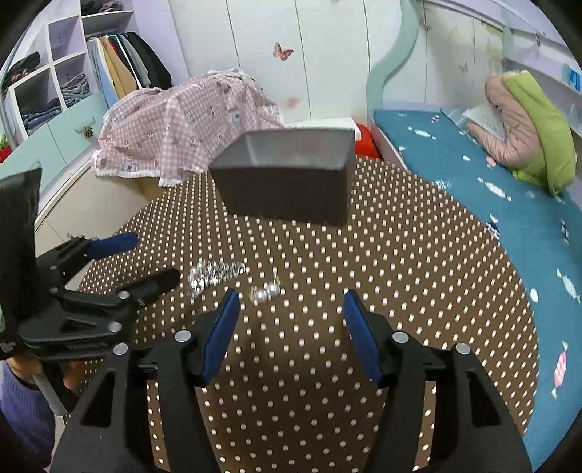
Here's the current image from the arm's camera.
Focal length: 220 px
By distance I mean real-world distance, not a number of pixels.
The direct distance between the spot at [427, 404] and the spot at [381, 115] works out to 1419 mm.
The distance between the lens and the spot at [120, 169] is 765 mm.
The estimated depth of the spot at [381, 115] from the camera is 1139 mm.
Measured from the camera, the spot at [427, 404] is 98 mm away.
